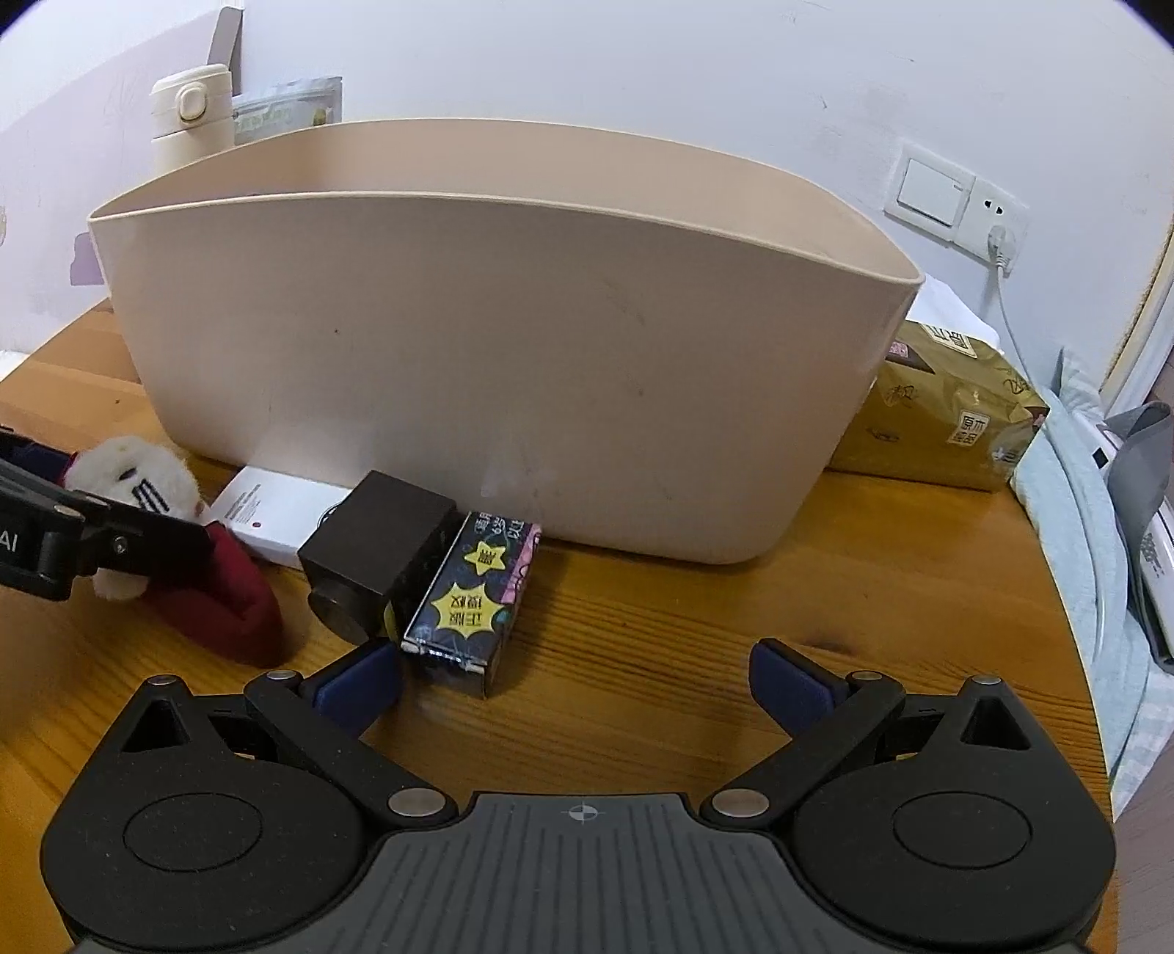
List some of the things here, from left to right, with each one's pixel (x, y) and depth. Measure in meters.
white box: [273, 514]; 0.169 m
clear plastic pouch: [301, 103]; 0.315 m
black box: [370, 564]; 0.141 m
small black printed box: [459, 631]; 0.139 m
beige plastic bin: [623, 341]; 0.122 m
white light switch: [935, 194]; 0.402 m
white wall socket: [988, 205]; 0.387 m
white charging plug: [1001, 243]; 0.401 m

